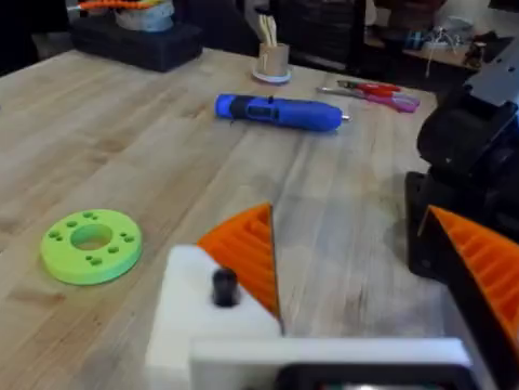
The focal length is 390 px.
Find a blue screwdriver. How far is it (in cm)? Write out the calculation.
Pixel: (311, 115)
Edge pixels: (216, 101), (342, 120)
Size in pixels = sqrt((342 - 216)**2 + (120 - 101)**2) = 127 px
True size ~ 20.5 cm
Depth = focal length * true size / size in pixels = 390 * 20.5 / 127 = 63.0 cm
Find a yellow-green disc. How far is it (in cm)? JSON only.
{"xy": [92, 242], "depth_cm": 39.1}
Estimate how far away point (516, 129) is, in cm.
37.9
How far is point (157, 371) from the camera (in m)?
0.10
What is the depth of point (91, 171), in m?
0.50
